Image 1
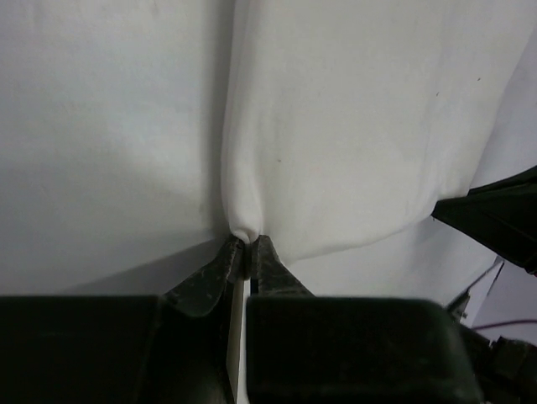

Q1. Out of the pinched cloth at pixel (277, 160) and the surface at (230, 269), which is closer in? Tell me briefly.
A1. The surface at (230, 269), I think.

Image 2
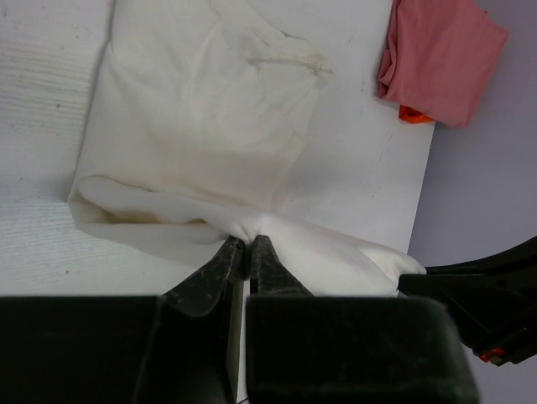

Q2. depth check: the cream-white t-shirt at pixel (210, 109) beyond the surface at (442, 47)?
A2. nope

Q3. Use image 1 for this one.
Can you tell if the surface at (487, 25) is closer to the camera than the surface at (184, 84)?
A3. nope

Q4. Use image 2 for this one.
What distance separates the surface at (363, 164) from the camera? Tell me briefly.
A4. Roughly 53.6 cm from the viewpoint.

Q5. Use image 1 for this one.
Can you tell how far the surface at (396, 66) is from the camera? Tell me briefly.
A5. Somewhere near 18.6 cm.

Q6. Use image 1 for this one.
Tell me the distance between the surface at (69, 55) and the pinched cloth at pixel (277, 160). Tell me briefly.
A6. Best guess: 9.1 cm.

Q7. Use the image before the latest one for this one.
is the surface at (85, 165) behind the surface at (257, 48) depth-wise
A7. nope

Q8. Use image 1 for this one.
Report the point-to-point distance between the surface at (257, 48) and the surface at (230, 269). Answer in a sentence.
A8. They're about 8.3 cm apart.

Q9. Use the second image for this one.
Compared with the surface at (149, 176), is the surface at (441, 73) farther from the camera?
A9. yep

